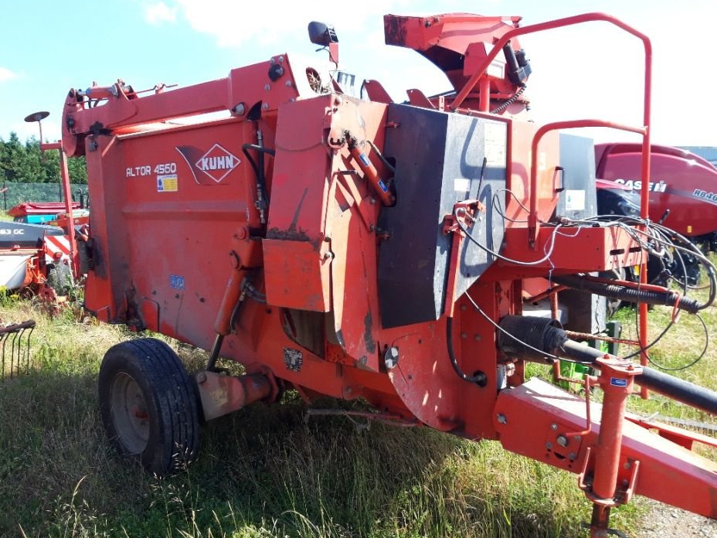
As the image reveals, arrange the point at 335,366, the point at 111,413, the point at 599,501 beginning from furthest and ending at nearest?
the point at 111,413 → the point at 335,366 → the point at 599,501

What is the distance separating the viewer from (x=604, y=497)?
2.43 meters

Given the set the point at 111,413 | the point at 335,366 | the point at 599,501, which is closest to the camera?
the point at 599,501

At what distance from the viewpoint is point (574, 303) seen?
424 centimetres

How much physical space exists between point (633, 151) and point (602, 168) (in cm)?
57

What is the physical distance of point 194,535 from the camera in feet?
10.1

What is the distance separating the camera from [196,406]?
11.7 ft

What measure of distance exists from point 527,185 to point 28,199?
3547 centimetres

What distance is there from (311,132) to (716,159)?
1623 inches

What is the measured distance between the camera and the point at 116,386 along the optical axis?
12.8ft

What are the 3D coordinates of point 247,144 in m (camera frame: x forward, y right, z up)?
(3.16, -0.58, 0.65)

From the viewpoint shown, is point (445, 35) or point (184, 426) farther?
point (445, 35)

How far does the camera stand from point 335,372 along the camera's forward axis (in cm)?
306

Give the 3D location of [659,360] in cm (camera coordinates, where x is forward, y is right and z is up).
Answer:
(580, 286, -87)

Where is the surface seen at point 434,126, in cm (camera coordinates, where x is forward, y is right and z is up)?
(269, 34, 63)

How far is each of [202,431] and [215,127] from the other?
198cm

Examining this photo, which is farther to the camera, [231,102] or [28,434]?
[28,434]

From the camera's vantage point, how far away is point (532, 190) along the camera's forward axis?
279 centimetres

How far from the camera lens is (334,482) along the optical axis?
3.56m

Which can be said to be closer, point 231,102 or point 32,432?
point 231,102

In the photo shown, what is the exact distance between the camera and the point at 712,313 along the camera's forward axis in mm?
7689

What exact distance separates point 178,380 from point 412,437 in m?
1.49

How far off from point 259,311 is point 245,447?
43.3 inches
